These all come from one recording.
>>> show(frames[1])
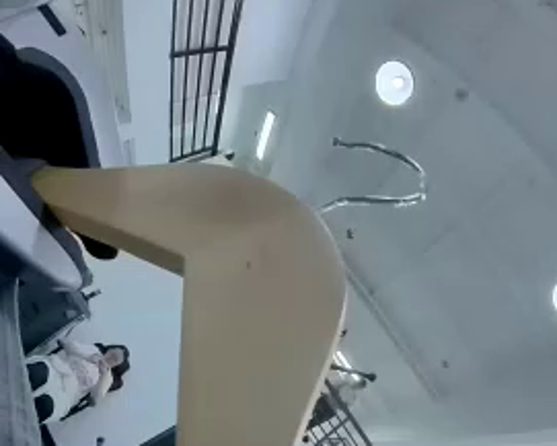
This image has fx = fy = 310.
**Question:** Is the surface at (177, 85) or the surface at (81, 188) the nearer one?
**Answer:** The surface at (81, 188).

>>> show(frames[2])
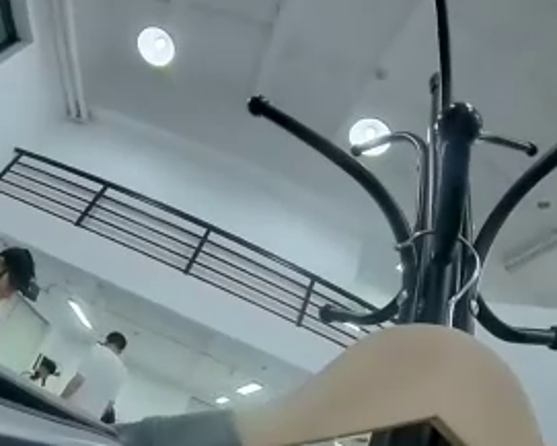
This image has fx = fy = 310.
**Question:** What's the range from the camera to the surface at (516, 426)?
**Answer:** 0.09 m.

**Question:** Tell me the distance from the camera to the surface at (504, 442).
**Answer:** 0.09 m.

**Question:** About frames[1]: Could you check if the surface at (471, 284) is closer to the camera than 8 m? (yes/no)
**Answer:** Yes.

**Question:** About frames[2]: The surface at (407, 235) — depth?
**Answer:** 0.26 m.

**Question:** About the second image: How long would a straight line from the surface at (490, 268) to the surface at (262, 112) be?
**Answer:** 6.33 m.

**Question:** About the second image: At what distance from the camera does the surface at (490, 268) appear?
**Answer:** 5.26 m.

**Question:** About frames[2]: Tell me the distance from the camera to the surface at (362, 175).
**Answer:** 0.29 m.

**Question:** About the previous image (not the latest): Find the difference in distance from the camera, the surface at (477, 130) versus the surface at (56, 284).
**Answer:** 3.92 m.

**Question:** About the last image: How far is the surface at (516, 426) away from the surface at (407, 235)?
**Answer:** 0.18 m.

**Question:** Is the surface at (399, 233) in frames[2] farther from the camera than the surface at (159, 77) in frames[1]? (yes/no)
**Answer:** No.

